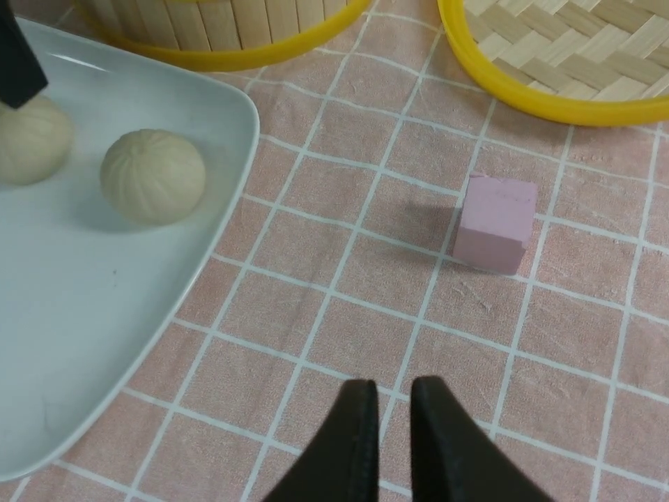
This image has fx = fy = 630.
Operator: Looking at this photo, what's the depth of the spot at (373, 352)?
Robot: ~311 mm
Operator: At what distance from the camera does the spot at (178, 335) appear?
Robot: ~321 mm
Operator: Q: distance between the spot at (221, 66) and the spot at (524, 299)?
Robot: ~237 mm
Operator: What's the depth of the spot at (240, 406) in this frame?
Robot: ~301 mm
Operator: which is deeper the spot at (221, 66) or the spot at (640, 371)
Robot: The spot at (221, 66)
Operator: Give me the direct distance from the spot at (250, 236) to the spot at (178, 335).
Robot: ~66 mm
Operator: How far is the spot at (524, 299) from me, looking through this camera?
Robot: ~322 mm
